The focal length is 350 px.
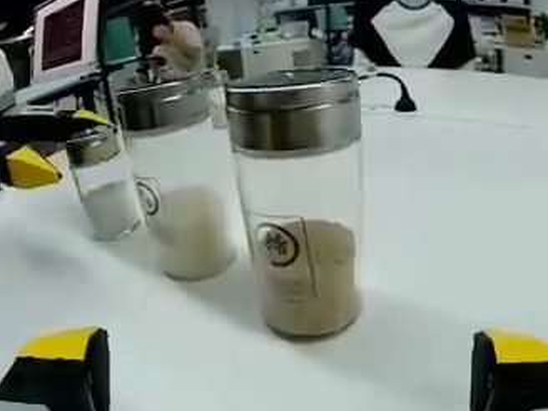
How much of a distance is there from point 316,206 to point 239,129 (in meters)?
0.04

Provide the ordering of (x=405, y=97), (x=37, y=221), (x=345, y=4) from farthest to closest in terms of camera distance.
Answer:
(x=345, y=4), (x=405, y=97), (x=37, y=221)

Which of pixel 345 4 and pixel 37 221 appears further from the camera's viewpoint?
pixel 345 4

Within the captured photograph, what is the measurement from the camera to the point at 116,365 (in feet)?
0.52

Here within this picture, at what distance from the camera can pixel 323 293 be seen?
0.502ft

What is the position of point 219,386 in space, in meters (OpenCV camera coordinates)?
(-0.026, 0.084, 0.147)

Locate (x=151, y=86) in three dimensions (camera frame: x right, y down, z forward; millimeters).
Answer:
(-66, -62, 172)

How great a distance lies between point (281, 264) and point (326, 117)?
0.213 ft

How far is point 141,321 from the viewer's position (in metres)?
0.19

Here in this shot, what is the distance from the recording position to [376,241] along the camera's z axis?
233 mm

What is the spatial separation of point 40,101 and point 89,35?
0.680 ft

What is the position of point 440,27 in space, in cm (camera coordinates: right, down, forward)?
(60.8, -64.5, 106.8)

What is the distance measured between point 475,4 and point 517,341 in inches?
195.92

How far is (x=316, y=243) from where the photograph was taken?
0.14 meters

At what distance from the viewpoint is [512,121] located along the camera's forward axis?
0.43m

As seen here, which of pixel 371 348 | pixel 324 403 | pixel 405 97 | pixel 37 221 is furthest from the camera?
pixel 405 97

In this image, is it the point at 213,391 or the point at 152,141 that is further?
the point at 152,141

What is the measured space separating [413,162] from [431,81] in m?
0.56

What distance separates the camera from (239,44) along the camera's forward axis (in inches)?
137.68

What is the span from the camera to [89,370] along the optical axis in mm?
77

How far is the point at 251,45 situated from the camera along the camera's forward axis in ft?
11.09

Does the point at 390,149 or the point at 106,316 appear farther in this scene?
the point at 390,149

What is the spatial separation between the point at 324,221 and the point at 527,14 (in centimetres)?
498.9
